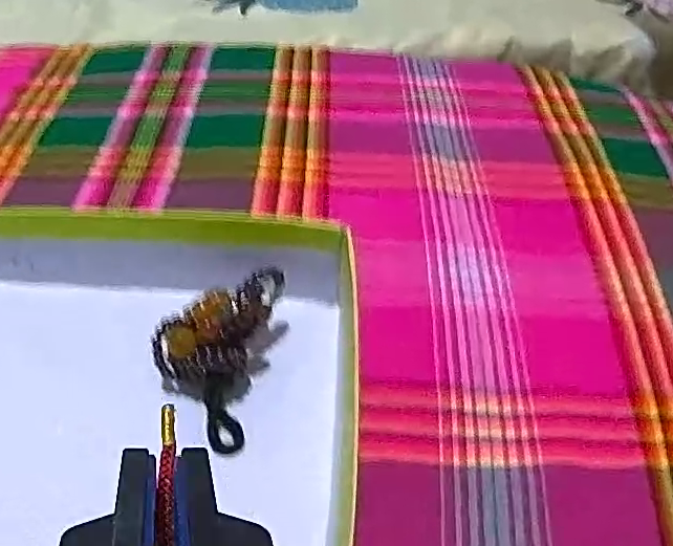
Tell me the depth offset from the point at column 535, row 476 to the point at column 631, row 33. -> 452 mm
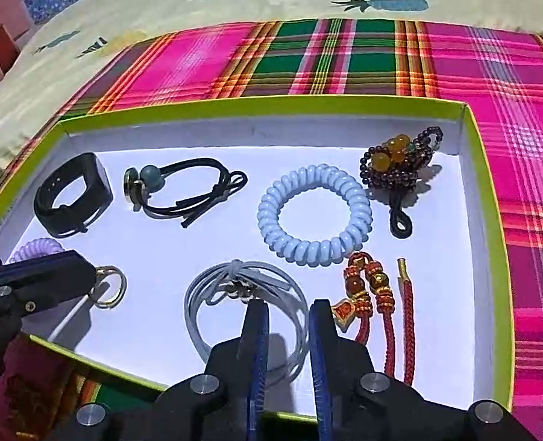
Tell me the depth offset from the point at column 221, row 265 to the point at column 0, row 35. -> 814 mm
